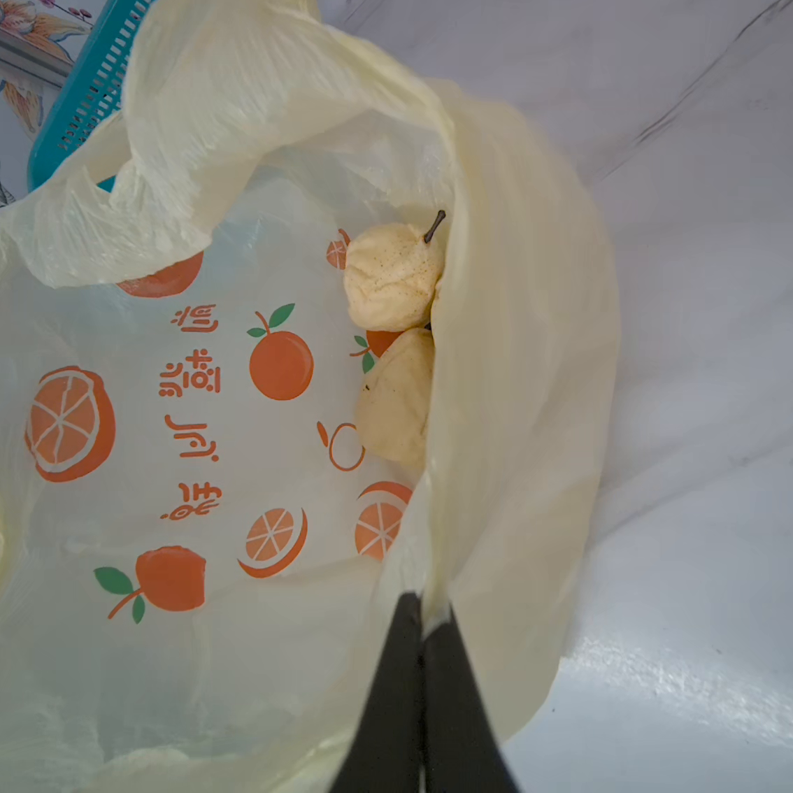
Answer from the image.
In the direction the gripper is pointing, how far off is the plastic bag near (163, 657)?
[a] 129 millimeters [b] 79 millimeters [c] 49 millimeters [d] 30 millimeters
b
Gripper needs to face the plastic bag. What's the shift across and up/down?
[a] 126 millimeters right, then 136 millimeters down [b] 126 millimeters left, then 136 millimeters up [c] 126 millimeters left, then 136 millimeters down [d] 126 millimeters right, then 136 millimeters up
c
